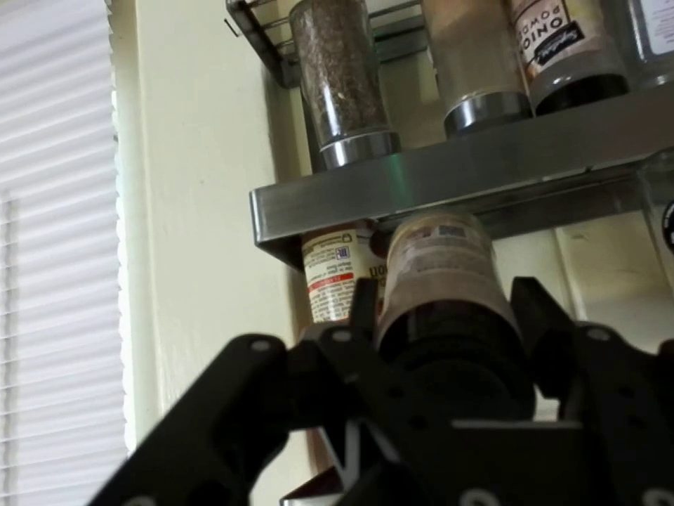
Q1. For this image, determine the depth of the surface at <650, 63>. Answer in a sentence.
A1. The camera sees the surface at <650, 63> at a depth of 23.7 centimetres.

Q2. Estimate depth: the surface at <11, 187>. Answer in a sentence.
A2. In camera coordinates, the surface at <11, 187> has a depth of 48.5 centimetres.

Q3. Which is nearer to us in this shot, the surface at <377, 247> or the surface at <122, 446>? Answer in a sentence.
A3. Of the surface at <377, 247> and the surface at <122, 446>, the lower depth value goes to the surface at <377, 247>.

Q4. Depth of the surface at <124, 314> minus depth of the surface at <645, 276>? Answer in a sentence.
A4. From the viewpoint, the surface at <124, 314> is farther than the surface at <645, 276> by approximately 16.9 centimetres.

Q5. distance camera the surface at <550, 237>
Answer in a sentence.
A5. From the lens, the surface at <550, 237> is about 27.2 centimetres away.

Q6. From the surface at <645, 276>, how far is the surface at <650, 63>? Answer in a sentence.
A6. Going straight from the surface at <645, 276> to the surface at <650, 63> covers 10.2 centimetres.

